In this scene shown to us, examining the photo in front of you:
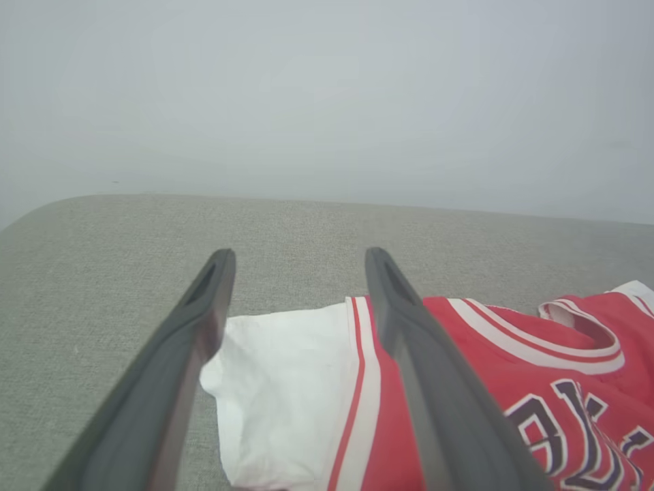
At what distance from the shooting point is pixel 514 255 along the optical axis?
0.375m

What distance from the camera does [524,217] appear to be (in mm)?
463

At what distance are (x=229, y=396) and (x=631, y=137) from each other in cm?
75.7

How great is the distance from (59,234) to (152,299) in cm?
17.3

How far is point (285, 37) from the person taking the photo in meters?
0.469

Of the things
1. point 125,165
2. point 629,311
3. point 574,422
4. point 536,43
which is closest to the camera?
point 574,422

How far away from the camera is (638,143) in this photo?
58.6 cm

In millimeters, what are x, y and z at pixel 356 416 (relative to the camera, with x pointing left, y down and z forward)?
(-15, 91, 180)

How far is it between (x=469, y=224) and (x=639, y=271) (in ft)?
0.616

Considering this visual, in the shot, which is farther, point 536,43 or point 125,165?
point 125,165

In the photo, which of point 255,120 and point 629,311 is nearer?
point 629,311

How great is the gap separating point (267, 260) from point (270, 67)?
33.0 centimetres

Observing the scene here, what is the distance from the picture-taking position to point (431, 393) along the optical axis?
2.56 inches

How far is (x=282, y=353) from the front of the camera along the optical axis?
0.768 feet

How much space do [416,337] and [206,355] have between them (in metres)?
0.049

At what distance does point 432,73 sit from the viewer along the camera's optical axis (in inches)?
19.96

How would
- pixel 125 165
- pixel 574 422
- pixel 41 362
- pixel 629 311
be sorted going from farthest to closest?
pixel 125 165 → pixel 629 311 → pixel 41 362 → pixel 574 422

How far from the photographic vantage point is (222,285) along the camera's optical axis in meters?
0.086

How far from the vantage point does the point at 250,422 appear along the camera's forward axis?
0.204 metres

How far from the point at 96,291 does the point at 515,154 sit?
2.125 feet

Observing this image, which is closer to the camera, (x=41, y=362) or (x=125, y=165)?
(x=41, y=362)

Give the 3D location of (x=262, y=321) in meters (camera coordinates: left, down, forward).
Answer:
(0.051, 0.059, 0.260)

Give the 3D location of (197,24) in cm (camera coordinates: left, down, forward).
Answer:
(18.7, -31.8, 45.4)
